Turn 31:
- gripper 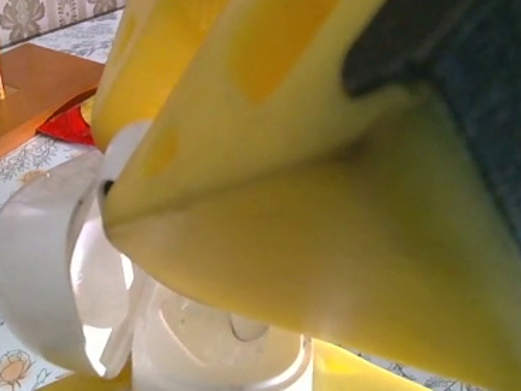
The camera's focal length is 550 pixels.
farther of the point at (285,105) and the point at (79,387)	The point at (79,387).
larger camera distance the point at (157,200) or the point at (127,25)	The point at (127,25).
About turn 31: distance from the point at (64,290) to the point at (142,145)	1.8 cm.
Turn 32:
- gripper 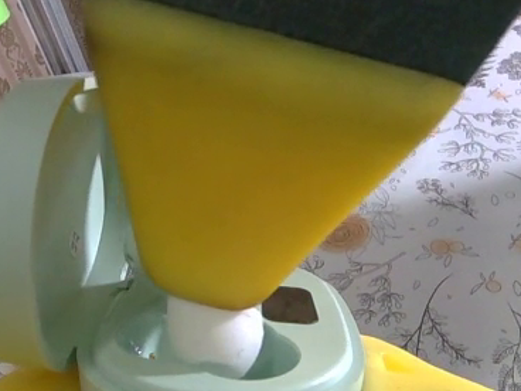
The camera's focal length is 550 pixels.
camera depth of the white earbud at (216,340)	6.7 cm.
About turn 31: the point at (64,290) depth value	5.5 cm.
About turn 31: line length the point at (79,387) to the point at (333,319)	4.2 cm.
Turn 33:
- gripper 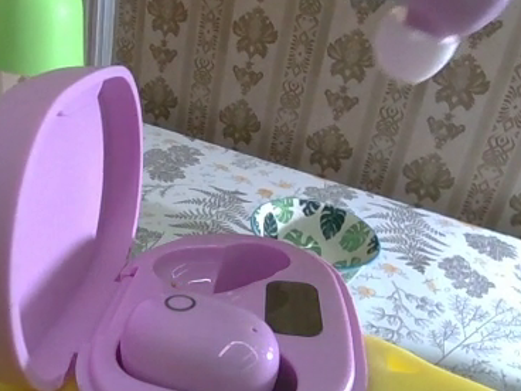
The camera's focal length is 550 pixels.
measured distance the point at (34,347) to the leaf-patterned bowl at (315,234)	51.5 cm.
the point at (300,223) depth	57.7 cm.
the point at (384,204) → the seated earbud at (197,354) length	68.2 cm.
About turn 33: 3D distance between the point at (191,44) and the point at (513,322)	55.6 cm.
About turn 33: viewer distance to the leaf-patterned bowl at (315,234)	57.7 cm.
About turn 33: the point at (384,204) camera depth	72.8 cm.
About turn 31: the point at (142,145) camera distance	4.8 cm.
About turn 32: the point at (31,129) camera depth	5.9 cm.
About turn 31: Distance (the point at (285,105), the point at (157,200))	1.5 cm.
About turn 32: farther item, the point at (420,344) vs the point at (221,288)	The point at (420,344).
